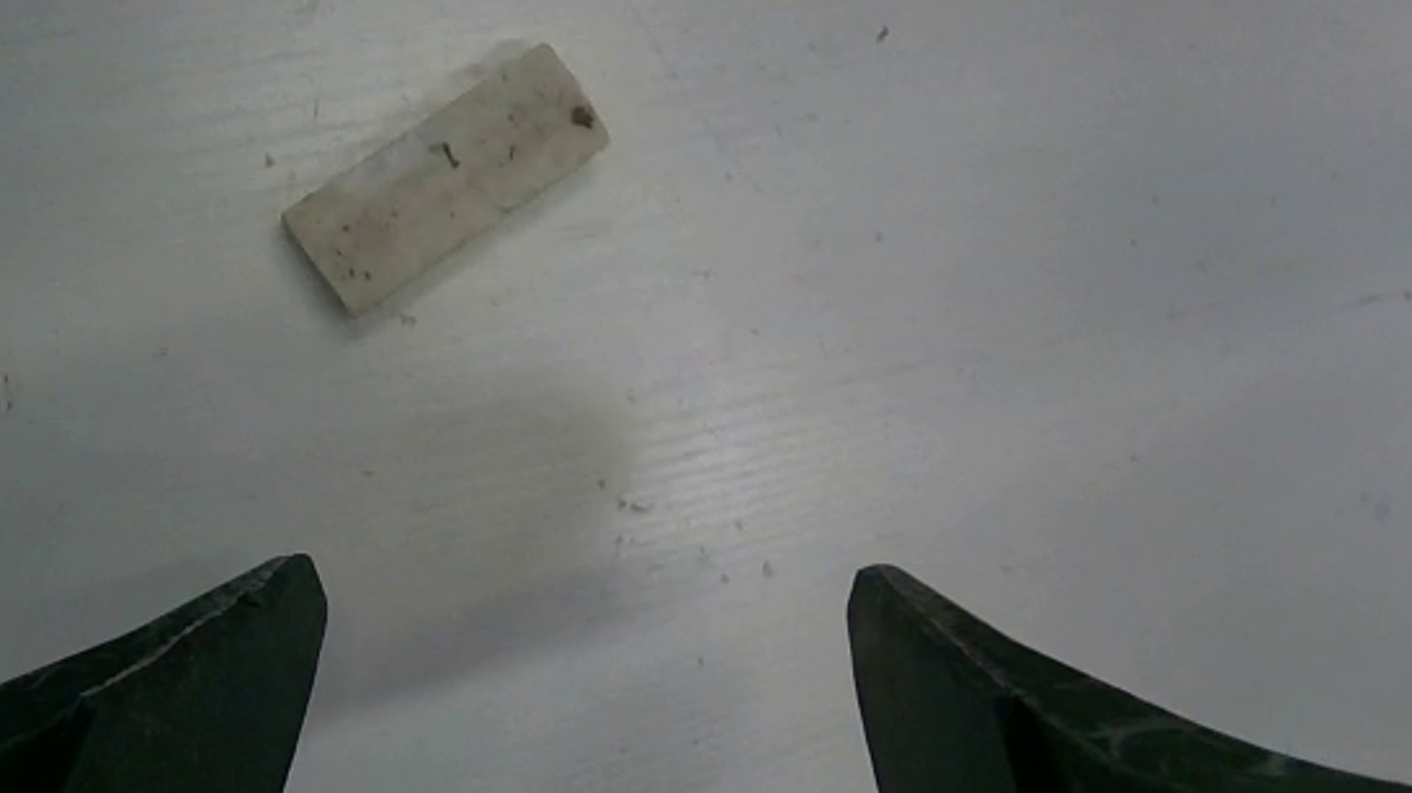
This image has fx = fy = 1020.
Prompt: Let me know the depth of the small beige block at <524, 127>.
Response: 6.7 inches

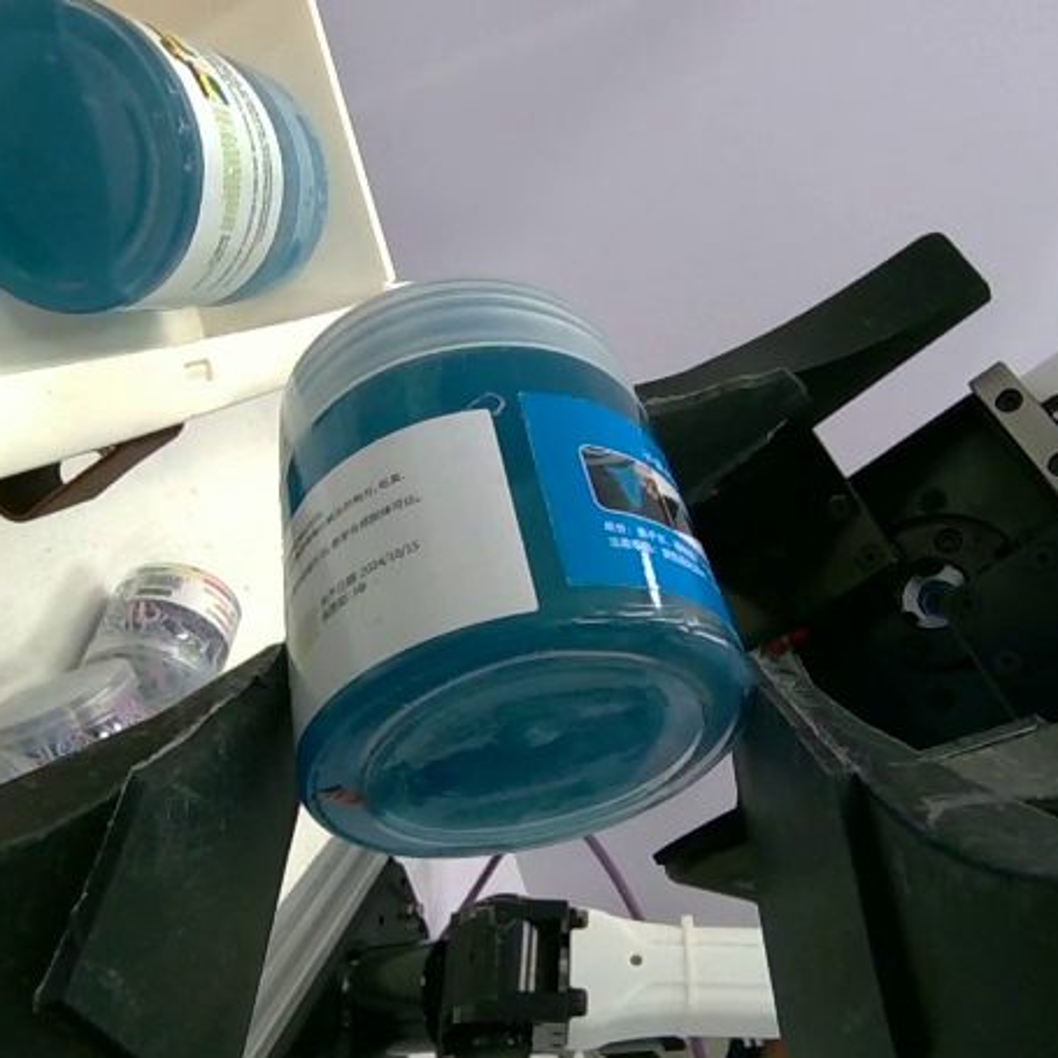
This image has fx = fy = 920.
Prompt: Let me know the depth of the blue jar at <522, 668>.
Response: 4.2 inches

